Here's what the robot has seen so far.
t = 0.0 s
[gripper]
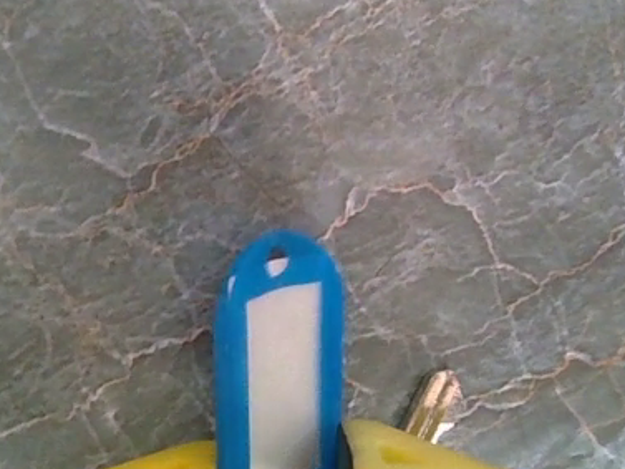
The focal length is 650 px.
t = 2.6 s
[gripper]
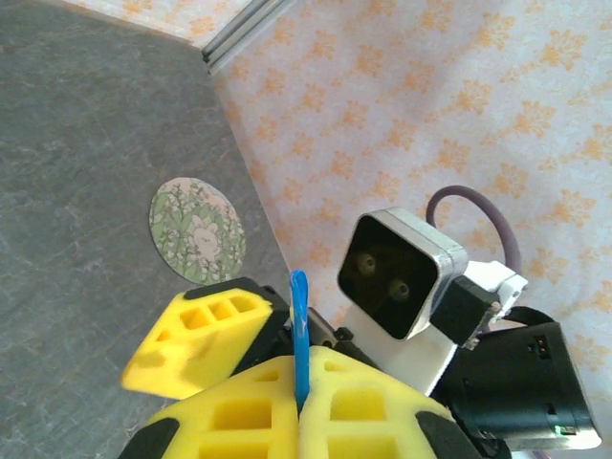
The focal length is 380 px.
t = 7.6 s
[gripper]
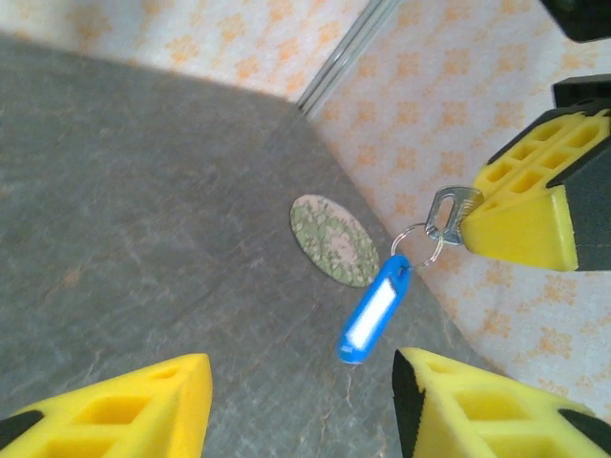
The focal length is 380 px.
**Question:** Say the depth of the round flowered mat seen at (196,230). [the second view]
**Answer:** ~0.58 m

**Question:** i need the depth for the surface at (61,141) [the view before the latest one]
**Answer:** ~0.47 m

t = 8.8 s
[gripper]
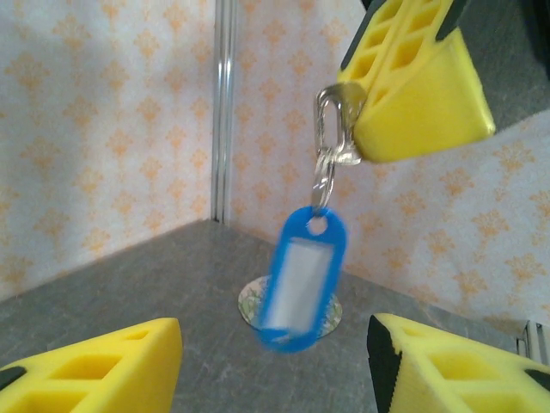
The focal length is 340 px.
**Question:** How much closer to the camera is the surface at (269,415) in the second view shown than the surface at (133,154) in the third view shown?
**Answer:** 0.39 m

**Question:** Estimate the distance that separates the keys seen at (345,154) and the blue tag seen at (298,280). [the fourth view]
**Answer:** ~0.04 m

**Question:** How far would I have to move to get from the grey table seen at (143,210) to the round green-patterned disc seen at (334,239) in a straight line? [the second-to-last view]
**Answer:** ~0.30 m

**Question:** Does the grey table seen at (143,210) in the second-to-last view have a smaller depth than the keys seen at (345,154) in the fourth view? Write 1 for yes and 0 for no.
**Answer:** 0

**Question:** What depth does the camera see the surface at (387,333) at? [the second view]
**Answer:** ~0.15 m

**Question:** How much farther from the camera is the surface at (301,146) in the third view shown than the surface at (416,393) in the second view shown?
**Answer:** 0.67 m

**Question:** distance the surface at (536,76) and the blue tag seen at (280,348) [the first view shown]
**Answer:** ~0.05 m

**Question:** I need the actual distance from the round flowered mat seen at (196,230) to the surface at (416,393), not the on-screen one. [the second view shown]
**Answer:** ~0.55 m

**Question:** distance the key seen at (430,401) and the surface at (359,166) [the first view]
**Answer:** ~0.04 m

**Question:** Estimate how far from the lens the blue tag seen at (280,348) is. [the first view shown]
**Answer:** ~0.08 m

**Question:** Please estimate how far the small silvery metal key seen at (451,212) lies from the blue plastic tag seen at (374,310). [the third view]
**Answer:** ~0.06 m

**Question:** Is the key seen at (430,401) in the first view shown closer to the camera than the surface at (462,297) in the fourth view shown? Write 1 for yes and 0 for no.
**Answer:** 1

